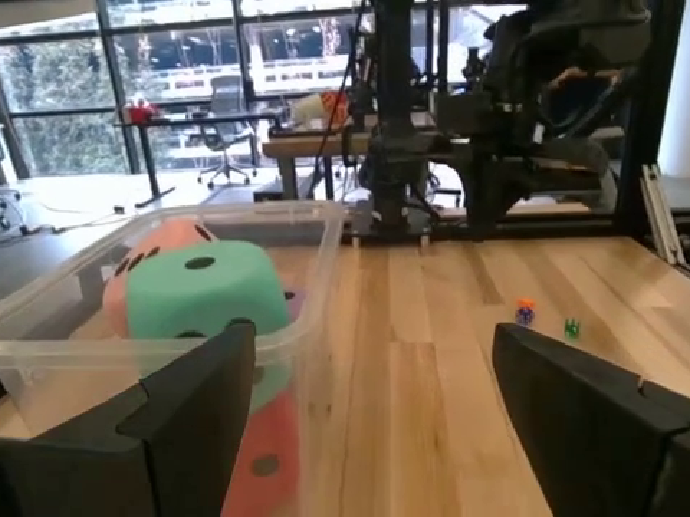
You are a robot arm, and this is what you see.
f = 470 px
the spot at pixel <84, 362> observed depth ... 21.0 centimeters
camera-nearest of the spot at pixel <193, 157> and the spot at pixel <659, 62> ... the spot at pixel <659, 62>
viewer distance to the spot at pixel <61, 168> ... 450.0 centimeters
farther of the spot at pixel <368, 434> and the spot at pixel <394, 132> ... the spot at pixel <394, 132>
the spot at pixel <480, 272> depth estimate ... 62.5 centimeters
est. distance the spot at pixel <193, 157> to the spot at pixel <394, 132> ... 400.7 centimeters
